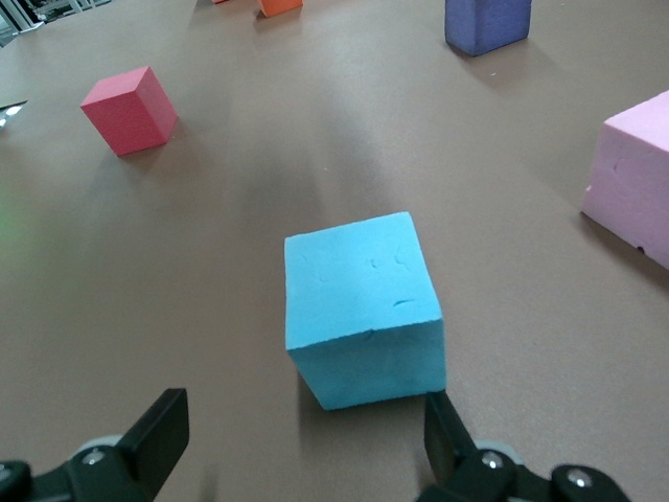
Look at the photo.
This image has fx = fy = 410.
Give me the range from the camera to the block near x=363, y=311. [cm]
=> It's 15.6 cm away.
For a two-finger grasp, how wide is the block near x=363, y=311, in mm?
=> About 59 mm, judging by the image.
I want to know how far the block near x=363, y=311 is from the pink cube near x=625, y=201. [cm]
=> Roughly 15.6 cm.
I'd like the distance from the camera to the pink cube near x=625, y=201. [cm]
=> 20.7 cm, roughly.
